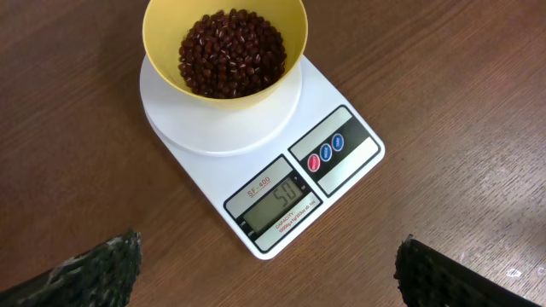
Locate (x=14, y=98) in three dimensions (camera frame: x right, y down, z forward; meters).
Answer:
(-0.260, -0.056, 0.275)

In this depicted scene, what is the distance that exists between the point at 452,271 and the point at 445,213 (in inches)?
8.54

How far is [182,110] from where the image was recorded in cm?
23.5

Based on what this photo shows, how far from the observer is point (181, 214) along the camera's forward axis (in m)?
0.252

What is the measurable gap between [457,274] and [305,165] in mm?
176

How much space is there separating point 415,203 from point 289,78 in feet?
0.538

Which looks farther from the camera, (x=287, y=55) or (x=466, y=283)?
(x=287, y=55)

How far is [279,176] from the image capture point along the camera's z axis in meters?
0.241

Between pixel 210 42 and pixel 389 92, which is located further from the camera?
pixel 389 92

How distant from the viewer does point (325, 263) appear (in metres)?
0.245

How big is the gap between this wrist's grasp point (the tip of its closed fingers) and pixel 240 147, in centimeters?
14.5

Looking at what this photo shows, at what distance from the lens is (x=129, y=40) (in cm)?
29.1

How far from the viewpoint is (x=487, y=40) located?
0.296 meters

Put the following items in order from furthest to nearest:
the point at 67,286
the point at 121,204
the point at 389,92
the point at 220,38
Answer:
the point at 389,92 > the point at 121,204 > the point at 220,38 > the point at 67,286

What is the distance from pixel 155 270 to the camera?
0.241 metres

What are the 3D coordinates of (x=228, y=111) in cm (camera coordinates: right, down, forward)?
(-3.8, -3.6, 23.4)

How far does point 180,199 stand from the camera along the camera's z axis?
0.836 feet

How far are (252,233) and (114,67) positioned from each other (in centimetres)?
22.0

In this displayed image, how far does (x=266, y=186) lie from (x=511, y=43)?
0.306 m

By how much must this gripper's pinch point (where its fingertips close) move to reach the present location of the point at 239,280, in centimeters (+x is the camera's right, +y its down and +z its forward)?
(-2.9, 7.6, 14.5)

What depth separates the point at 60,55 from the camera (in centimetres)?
28.6

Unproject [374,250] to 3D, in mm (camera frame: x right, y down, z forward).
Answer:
(90, 86, 248)

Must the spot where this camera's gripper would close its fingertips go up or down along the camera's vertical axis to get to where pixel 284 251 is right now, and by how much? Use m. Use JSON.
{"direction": "down", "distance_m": 0.053}

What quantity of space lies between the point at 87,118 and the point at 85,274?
254 mm

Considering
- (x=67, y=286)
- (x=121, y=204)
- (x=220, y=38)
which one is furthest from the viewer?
(x=121, y=204)

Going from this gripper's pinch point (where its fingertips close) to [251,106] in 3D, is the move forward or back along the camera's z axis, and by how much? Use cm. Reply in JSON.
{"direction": "forward", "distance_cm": 13.7}

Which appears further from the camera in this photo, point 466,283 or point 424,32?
point 424,32
